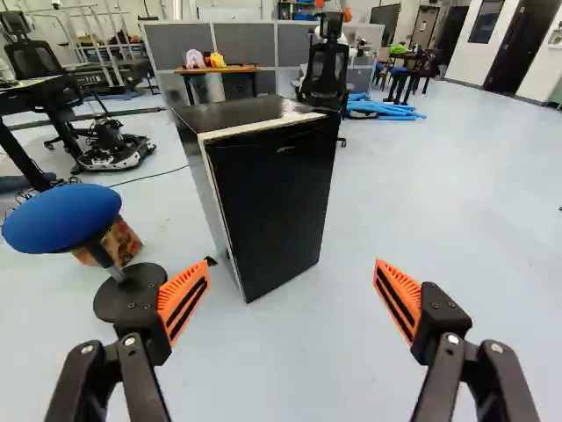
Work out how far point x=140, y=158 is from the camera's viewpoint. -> about 208.4 cm
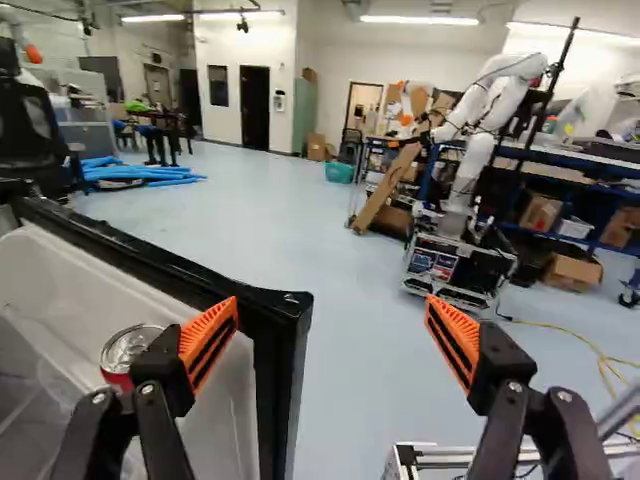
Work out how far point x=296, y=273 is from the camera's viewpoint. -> about 162.9 cm
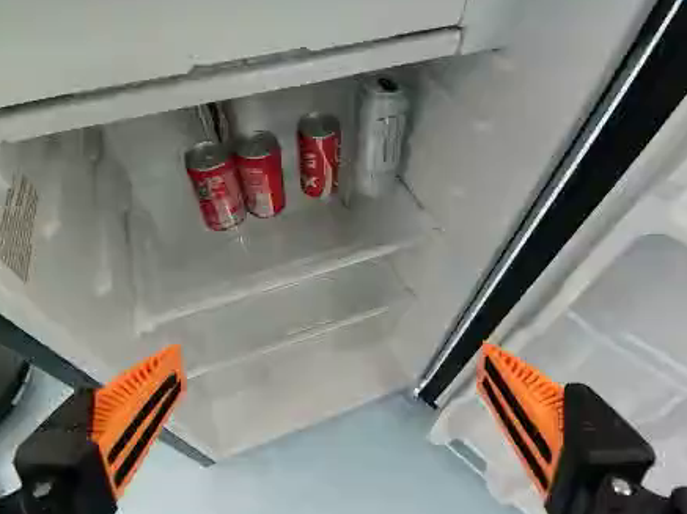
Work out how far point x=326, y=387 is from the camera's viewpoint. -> about 74.0 cm
